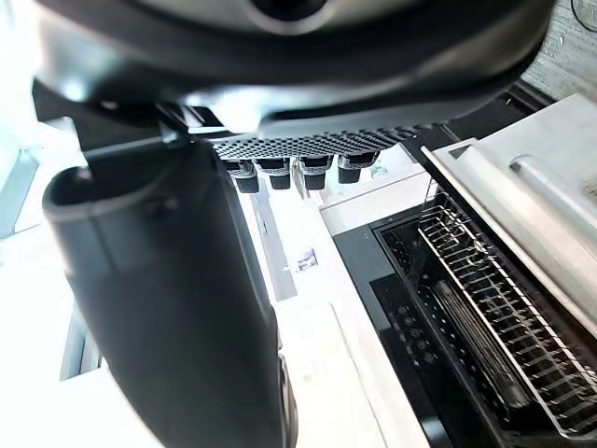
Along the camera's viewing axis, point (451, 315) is 25in out.
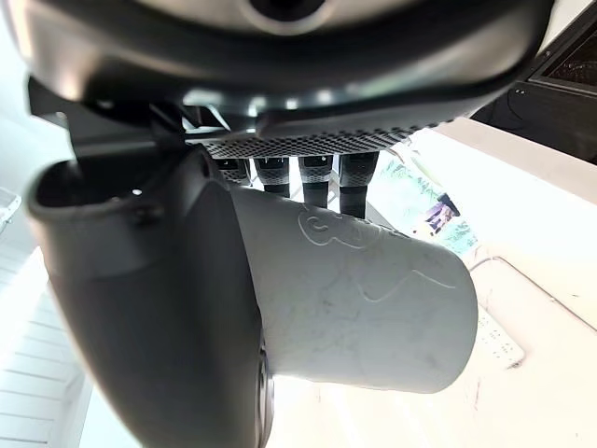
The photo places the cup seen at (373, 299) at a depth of 3in.
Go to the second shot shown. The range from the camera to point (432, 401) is 31in.
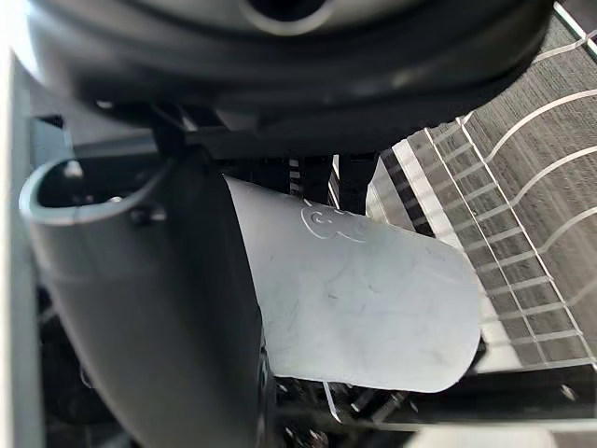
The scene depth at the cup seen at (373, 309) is 4in.
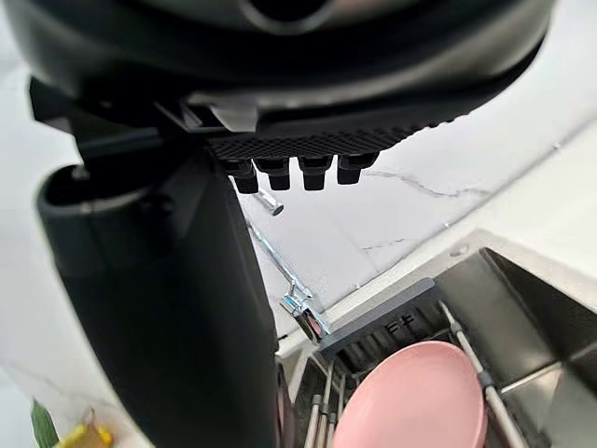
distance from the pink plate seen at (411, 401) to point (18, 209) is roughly 37in
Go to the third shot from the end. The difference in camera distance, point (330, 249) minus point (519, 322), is -25in.
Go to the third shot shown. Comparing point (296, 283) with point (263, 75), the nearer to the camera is point (263, 75).
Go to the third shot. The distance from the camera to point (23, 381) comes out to 5in.
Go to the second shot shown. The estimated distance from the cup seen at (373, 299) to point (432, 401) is 35in.
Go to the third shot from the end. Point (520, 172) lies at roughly 15in from the camera.
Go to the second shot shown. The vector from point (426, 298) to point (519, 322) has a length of 34in.
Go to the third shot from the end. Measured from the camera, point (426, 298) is 4in away.
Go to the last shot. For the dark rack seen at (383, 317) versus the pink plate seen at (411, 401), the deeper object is the dark rack.
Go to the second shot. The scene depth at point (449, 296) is 4in.
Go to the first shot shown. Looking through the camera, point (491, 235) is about 13in away.
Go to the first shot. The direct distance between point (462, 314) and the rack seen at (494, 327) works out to 3in.
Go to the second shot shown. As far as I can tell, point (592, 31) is 17in from the camera.
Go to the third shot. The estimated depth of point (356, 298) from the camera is 4in.
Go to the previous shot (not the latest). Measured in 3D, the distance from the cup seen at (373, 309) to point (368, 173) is 2in.
